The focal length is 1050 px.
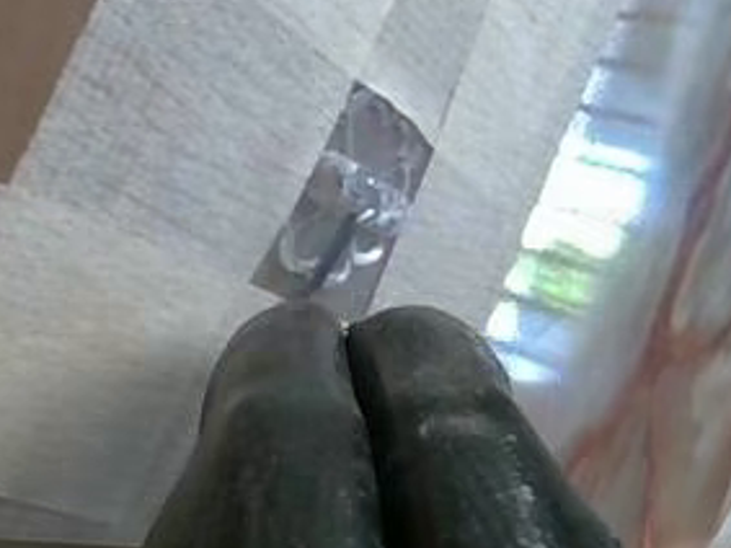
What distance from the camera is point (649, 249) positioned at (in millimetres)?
207

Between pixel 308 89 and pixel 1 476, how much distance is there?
0.051m

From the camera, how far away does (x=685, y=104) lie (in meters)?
0.193

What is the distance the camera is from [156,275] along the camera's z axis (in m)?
0.103

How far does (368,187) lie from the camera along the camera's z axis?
0.413 ft

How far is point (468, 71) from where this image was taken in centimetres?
13.4

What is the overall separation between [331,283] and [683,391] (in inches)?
6.10

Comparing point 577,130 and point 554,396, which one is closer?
point 577,130

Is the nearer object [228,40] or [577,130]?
[228,40]

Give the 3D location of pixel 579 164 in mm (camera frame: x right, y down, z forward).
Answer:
(32, -17, 168)

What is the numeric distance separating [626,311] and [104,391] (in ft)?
0.432

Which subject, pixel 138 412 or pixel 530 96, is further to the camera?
pixel 530 96

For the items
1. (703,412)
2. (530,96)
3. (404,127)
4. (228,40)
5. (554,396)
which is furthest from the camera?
(703,412)

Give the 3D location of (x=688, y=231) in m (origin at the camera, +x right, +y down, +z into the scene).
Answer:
(0.063, -0.008, 0.219)

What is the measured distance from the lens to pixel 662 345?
0.233 meters

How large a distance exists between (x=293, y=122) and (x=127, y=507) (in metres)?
0.045

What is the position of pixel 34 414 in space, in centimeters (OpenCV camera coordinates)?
(-3.2, 1.4, 9.7)

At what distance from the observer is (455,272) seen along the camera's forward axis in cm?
15.0

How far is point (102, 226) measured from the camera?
96 millimetres

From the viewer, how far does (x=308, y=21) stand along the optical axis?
0.355 feet

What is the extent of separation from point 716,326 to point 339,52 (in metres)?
0.171

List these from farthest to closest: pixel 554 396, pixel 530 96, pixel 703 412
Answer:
1. pixel 703 412
2. pixel 554 396
3. pixel 530 96
